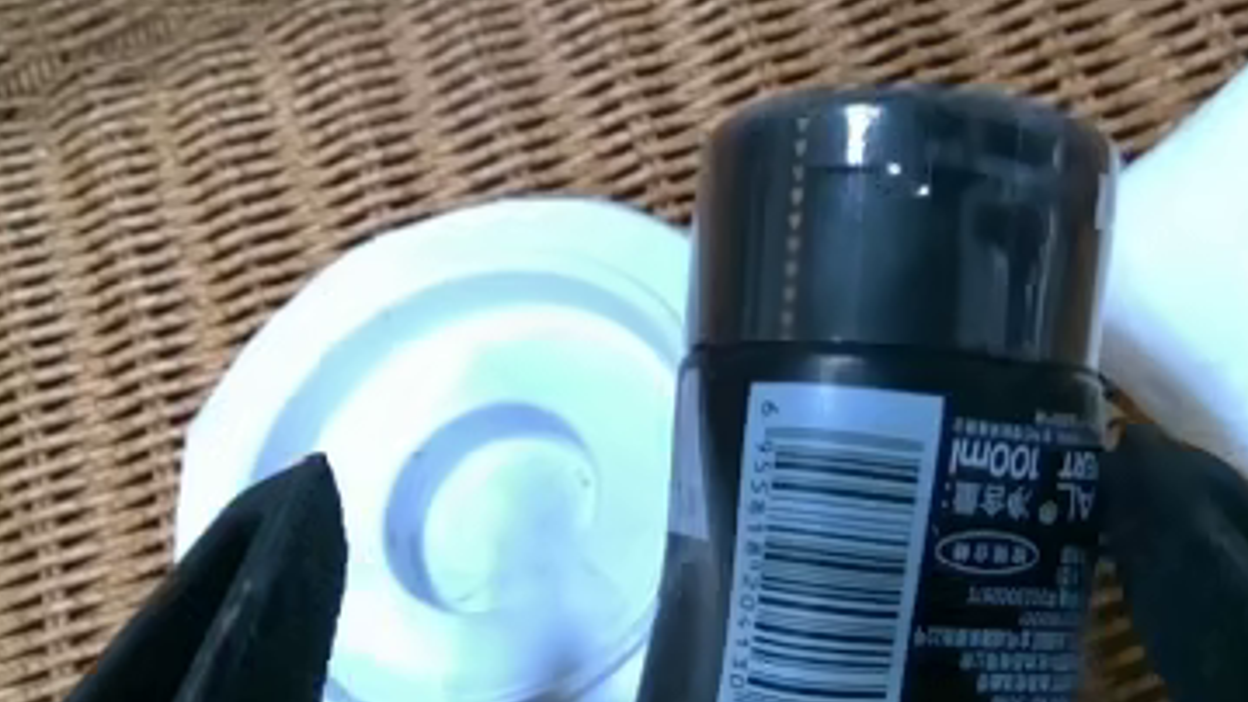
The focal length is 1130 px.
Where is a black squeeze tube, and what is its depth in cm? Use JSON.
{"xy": [905, 203], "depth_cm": 11.2}
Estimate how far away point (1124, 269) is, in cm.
18.5
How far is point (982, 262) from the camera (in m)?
0.112
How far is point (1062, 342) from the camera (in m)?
0.117
